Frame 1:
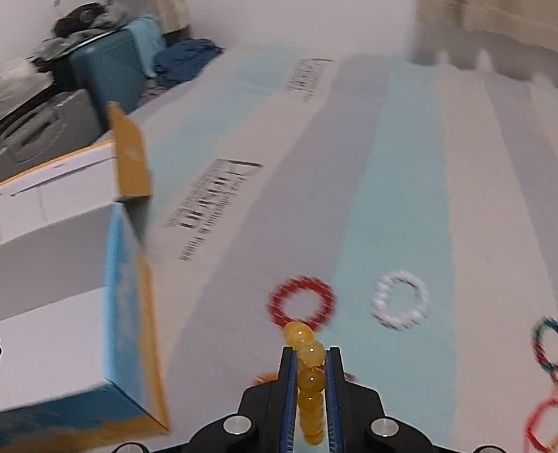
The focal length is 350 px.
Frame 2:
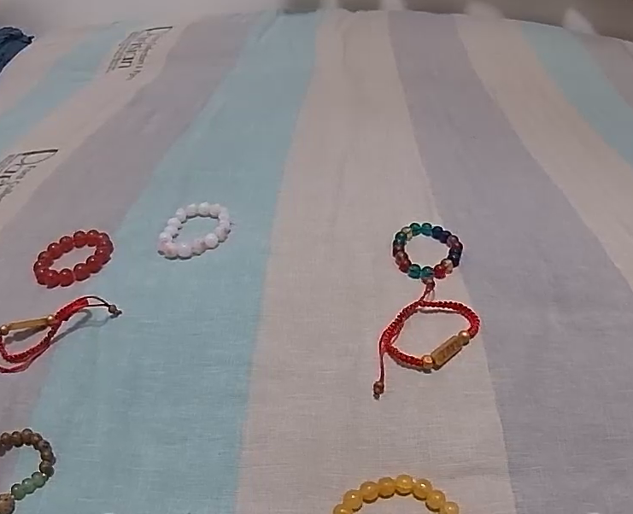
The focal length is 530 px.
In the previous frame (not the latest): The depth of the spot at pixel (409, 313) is 35 cm.
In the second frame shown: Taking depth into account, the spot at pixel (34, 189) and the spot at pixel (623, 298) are 63 cm apart.
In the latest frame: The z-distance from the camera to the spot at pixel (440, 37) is 103 cm.
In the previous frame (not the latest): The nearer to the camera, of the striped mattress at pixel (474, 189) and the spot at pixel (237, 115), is the striped mattress at pixel (474, 189).
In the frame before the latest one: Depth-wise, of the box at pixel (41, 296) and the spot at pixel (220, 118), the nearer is the box at pixel (41, 296).
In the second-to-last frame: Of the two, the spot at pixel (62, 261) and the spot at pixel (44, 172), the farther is the spot at pixel (44, 172).
